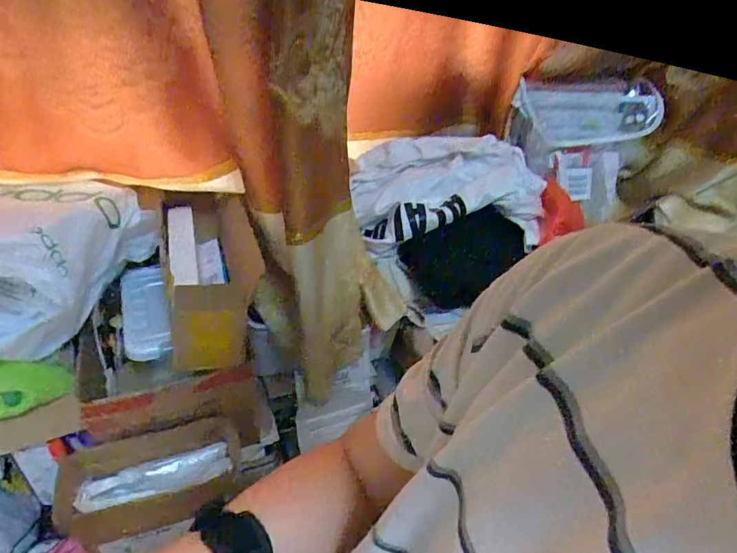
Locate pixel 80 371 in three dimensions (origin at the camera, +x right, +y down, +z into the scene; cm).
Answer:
(-34.3, 11.4, 61.7)

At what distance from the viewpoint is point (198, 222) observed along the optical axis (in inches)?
30.59

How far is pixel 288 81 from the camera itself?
46.6 centimetres

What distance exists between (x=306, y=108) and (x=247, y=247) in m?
0.37

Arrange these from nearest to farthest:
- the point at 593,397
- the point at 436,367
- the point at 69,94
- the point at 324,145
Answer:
the point at 593,397, the point at 436,367, the point at 69,94, the point at 324,145

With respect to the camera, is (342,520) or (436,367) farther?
(342,520)

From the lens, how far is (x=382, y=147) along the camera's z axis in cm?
83.2

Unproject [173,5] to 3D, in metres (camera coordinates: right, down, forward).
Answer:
(-0.146, -0.202, 0.386)

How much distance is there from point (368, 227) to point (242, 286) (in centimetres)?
23.3

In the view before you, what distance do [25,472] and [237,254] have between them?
427 millimetres

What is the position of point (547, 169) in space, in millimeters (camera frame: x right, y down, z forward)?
(311, -186, 896)

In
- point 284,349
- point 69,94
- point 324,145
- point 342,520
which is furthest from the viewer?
point 284,349

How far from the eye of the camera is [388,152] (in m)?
0.83

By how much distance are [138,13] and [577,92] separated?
2.389 feet

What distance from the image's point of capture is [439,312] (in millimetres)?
809

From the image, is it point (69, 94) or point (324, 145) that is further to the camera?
point (324, 145)

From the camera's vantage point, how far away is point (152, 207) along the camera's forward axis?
713 millimetres

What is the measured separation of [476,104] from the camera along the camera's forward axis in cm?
96.5

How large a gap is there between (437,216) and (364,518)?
0.51m

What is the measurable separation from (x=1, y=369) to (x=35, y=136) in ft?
0.90

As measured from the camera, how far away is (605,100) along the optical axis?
0.92 m

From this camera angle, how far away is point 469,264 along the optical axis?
805 mm

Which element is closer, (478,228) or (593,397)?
(593,397)
